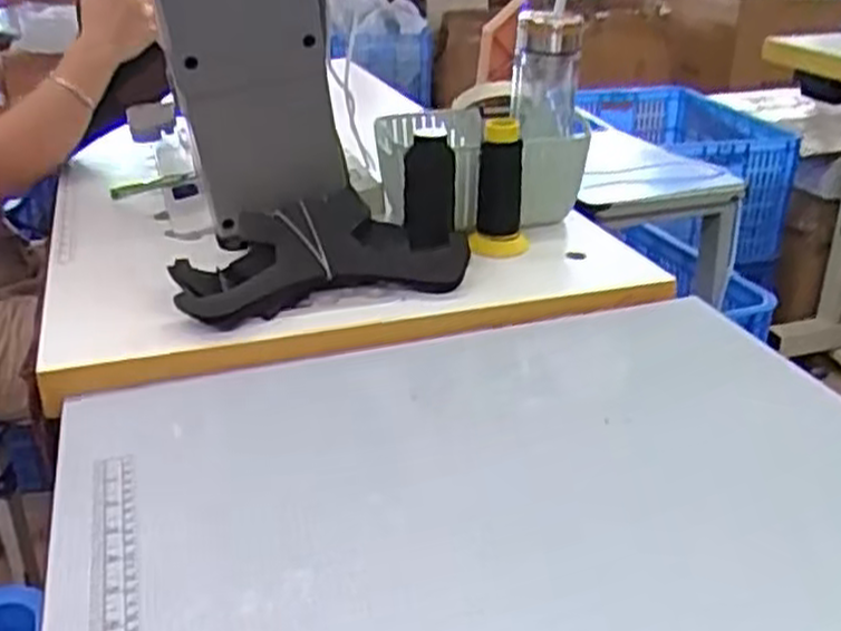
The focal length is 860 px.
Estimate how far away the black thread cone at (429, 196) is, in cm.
78.2
